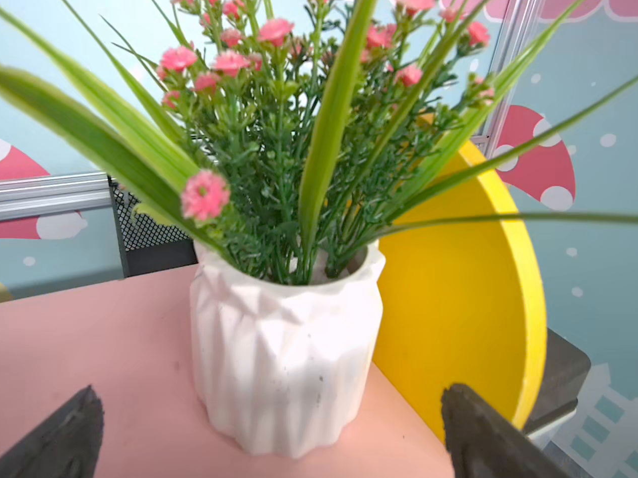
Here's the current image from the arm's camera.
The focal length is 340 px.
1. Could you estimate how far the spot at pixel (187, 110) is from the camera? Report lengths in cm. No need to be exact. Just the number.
9
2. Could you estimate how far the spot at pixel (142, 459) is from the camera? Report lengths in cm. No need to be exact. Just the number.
14
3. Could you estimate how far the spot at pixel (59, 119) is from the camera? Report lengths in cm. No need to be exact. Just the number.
7
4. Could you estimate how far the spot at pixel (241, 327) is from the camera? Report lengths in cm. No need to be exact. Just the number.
13
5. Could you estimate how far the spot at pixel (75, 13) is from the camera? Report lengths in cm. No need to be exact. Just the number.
28
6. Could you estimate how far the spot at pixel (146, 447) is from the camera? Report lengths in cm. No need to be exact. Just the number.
15
